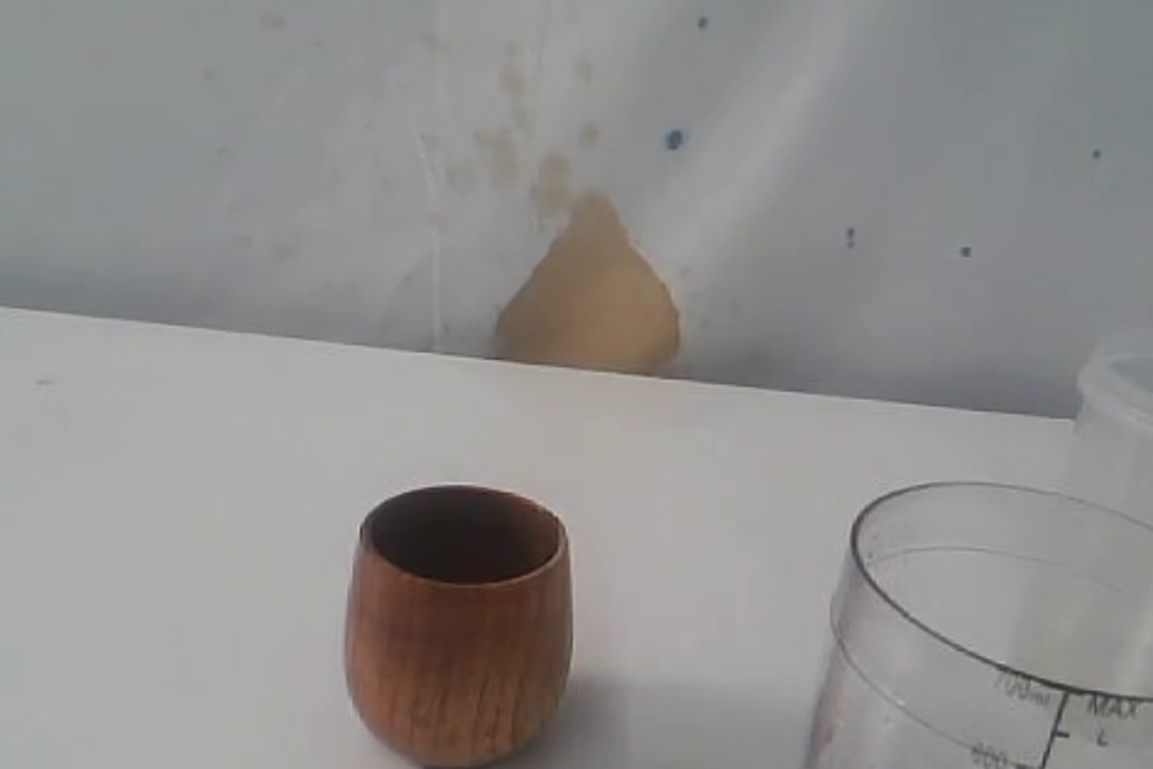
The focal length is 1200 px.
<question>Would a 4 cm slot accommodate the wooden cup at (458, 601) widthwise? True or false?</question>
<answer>False</answer>
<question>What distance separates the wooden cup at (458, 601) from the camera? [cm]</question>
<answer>34.1 cm</answer>
